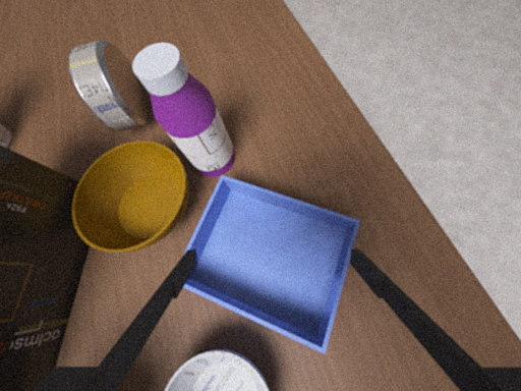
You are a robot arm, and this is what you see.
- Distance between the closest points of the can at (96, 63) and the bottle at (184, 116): 0.063 m
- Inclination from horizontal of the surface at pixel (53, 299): 90°
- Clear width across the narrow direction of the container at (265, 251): 0.093 m
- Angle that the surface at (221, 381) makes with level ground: 0°
